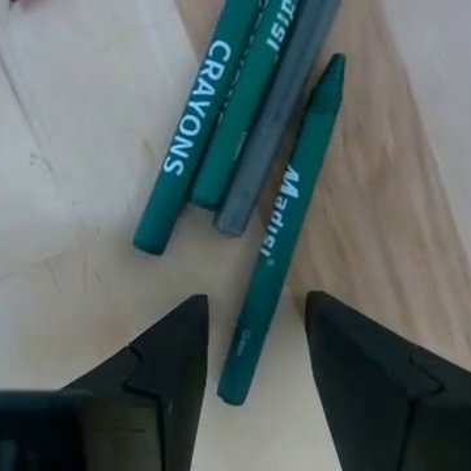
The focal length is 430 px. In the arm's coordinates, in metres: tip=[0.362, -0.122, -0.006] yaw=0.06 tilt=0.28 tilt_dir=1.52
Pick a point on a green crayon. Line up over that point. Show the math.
Green crayon: at (278, 249)
Spot straight below the gripper: (260, 314)
Offset right in the picture ≈ 0.003 m
Offset up in the picture ≈ 0.018 m
Picture right, in the arm's axes = (cos(yaw), sin(yaw)) = (cos(0.06), sin(0.06)) = (0.998, 0.060)
Picture up, in the arm's axes = (-sin(yaw), cos(yaw)) = (-0.060, 0.998)
Move = offset right · picture right + offset up · picture up = 0.003 · (0.998, 0.060) + 0.018 · (-0.060, 0.998) = (0.002, 0.018) m
New position = tip + move = (0.362, -0.122) + (0.002, 0.018) = (0.364, -0.104) m
Distance to move = √(0.002² + 0.018²) = 0.018 m
Lined up to begin with (within 0.02 m)? 0.018 < 0.02, so yes
